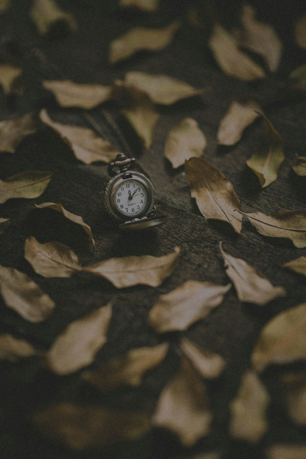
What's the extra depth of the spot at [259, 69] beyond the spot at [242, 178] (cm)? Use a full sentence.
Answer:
The depth of the spot at [259, 69] exceeds that of the spot at [242, 178] by 5.4 centimeters.
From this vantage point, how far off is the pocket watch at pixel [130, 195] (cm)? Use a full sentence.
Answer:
Seen from the camera, the pocket watch at pixel [130, 195] lies at a depth of 28.6 centimeters.
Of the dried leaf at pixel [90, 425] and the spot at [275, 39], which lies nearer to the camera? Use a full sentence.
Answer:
Looking at the dried leaf at pixel [90, 425] and the spot at [275, 39], what sits nearer the lens is the dried leaf at pixel [90, 425].
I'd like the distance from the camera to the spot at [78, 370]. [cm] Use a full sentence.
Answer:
The estimated depth of the spot at [78, 370] from the camera is 23.6 centimeters.
